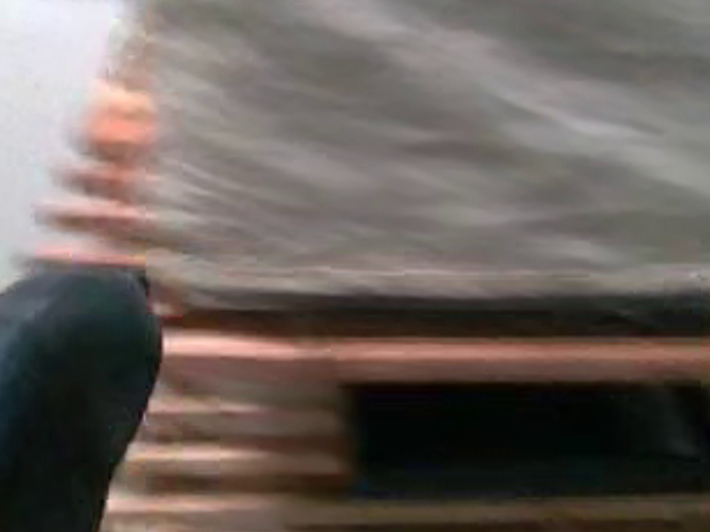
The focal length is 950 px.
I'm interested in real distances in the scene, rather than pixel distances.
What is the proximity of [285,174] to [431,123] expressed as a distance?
66mm

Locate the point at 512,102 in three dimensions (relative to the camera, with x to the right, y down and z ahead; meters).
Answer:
(0.067, -0.069, 0.397)

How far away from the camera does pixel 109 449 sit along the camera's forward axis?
0.096 meters

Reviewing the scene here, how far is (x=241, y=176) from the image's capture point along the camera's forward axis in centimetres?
40.6

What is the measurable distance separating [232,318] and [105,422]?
361 millimetres

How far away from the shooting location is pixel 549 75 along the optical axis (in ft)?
1.286

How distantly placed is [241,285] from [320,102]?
0.098 metres

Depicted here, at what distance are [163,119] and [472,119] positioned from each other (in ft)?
0.429

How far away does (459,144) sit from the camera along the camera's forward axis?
405mm

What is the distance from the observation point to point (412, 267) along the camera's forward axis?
43.8 cm

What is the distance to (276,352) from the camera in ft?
1.437

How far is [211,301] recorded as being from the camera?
44.3 centimetres

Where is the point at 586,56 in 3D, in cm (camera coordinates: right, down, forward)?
(9.7, -8.8, 38.9)

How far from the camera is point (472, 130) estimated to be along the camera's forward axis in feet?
1.320

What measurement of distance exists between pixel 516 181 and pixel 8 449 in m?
0.366

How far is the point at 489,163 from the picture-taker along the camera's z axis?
0.412 m

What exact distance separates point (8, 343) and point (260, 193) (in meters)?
0.336

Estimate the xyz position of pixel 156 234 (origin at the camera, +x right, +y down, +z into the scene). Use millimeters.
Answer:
(-89, -14, 426)
